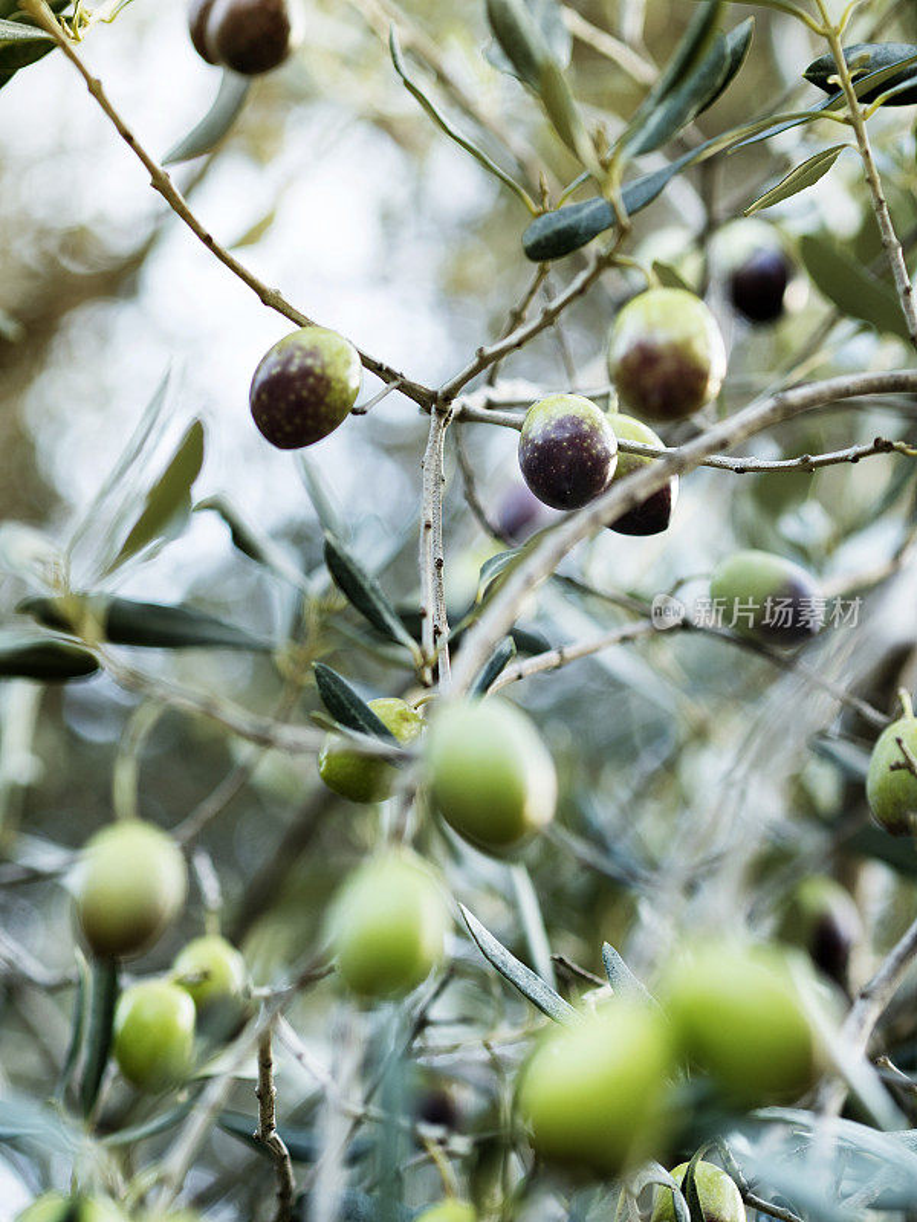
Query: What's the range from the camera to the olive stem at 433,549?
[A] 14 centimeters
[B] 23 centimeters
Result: [B]
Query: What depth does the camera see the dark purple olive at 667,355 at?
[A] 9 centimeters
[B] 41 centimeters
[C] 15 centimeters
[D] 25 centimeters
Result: [D]
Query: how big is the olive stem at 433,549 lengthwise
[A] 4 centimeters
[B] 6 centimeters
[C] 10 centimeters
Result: [A]
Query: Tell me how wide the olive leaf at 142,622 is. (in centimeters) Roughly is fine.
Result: 1 centimeter.
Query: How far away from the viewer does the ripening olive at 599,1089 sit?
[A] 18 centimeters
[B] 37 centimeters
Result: [A]
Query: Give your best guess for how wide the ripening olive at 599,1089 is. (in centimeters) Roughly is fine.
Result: 2 centimeters.
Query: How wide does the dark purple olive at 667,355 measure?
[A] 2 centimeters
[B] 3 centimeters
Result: [A]
